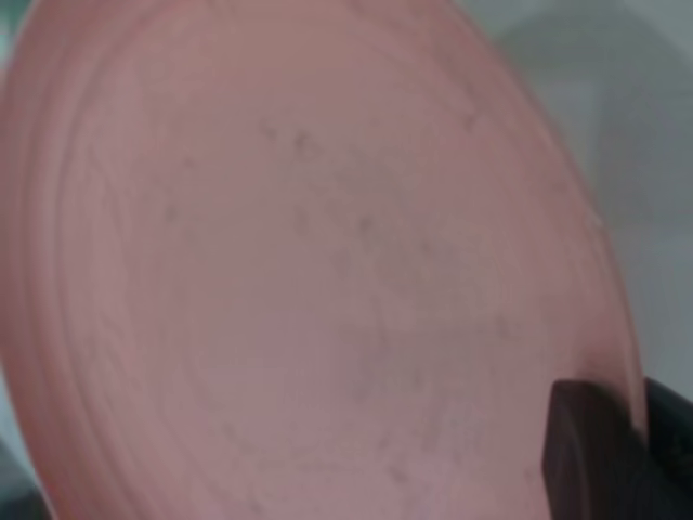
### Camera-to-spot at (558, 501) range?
About 4 inches.

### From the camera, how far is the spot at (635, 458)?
The depth is 4 inches.

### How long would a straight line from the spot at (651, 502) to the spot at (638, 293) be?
Somewhere around 4 inches.

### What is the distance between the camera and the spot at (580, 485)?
Close to 4 inches.

